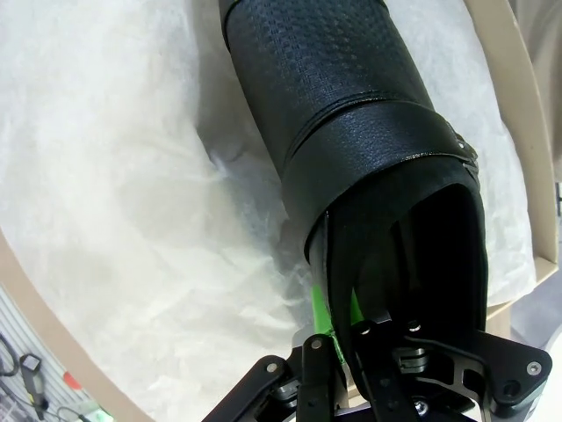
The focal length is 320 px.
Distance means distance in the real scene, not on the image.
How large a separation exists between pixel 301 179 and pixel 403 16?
5.48 inches

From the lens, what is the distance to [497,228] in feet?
0.654

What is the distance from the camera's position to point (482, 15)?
172 mm

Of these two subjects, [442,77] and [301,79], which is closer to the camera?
[301,79]

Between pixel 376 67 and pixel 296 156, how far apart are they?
1.61 inches

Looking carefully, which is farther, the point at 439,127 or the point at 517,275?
the point at 517,275

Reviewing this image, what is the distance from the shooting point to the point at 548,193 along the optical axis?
18.5 cm

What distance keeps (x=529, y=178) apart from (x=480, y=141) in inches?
2.75

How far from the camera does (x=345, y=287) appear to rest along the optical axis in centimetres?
9.4

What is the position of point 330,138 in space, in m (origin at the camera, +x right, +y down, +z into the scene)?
(0.014, -0.023, 0.093)

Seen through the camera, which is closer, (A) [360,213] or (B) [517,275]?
(A) [360,213]

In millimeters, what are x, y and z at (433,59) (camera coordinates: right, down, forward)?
(92, -96, 163)

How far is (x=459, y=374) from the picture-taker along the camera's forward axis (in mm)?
82

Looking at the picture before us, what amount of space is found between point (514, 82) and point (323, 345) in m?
0.226

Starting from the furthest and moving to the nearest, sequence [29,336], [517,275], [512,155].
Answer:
1. [29,336]
2. [517,275]
3. [512,155]

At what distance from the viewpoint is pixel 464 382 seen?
0.263 feet

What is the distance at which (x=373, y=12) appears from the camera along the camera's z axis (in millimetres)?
98

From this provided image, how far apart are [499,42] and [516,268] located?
176 mm

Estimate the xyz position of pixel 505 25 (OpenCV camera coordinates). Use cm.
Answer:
(15.9, -13.6, 15.7)

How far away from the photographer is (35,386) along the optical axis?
1.446 feet

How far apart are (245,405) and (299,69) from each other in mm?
110

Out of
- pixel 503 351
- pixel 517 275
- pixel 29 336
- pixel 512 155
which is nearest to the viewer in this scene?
pixel 503 351

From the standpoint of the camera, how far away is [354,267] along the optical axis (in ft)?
0.301
